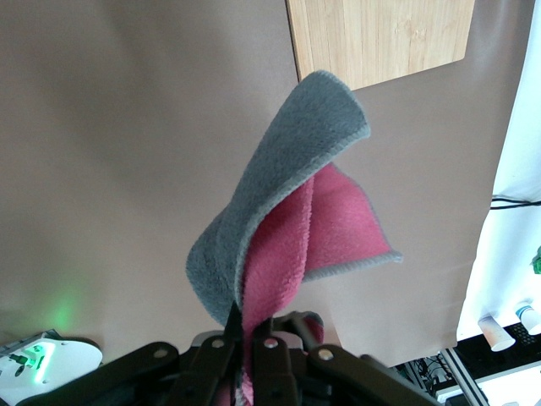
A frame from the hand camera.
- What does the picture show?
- A black robotic gripper holds up a folded grey and pink cloth above a brownish-grey surface, with a wooden board near the top.
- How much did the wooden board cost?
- The photo can't show what the board cost.
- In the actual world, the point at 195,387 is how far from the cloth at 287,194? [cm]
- I get 7.8 cm.
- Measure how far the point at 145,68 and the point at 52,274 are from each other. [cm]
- Around 41.7 cm, point to point.
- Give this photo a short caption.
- Two-tone cloth in a robot's grip
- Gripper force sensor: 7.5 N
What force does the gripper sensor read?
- The gripper force sensor reads 7.5 N.
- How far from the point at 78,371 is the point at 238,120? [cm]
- Approximately 72.5 cm.
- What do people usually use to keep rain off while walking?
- An umbrella
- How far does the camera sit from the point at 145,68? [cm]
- It's 40.5 cm away.
